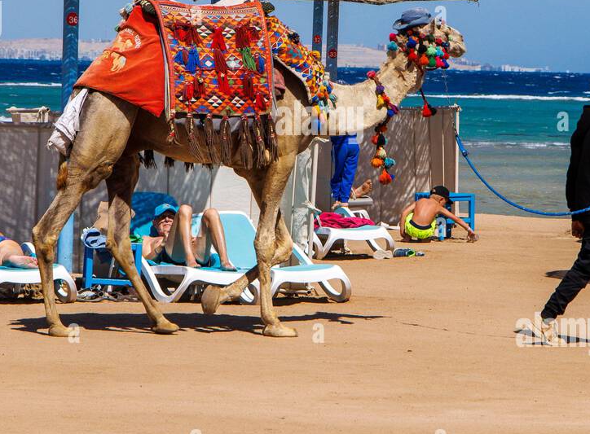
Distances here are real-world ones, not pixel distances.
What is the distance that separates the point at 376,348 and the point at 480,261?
225 inches

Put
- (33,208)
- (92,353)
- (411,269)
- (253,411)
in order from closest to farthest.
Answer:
1. (253,411)
2. (92,353)
3. (33,208)
4. (411,269)

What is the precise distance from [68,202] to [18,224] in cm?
252

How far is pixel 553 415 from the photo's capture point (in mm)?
7211

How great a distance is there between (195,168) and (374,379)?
461 cm

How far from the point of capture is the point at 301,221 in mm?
13169

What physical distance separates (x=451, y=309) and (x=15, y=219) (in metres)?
3.62

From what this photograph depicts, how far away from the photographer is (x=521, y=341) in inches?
386

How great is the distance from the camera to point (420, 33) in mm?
10007

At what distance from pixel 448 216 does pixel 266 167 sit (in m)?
7.28

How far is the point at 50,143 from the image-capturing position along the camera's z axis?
9486 millimetres

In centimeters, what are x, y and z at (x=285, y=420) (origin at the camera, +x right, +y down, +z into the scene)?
(-4, 97, 694)

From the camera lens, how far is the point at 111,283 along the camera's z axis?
36.8ft

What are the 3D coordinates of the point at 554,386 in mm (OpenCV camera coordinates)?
(1459, 952, 8129)

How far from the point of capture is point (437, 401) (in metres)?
7.62

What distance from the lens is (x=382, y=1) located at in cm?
1898

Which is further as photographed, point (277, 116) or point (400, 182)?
point (400, 182)

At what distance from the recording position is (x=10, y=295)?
36.9ft

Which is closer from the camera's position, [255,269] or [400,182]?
[255,269]

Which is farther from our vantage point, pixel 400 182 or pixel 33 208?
pixel 400 182

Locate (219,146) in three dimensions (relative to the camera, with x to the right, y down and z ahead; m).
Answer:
(-0.50, -0.46, 9.55)

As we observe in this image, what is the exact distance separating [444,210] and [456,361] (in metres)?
7.96

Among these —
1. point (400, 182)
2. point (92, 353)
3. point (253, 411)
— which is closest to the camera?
point (253, 411)
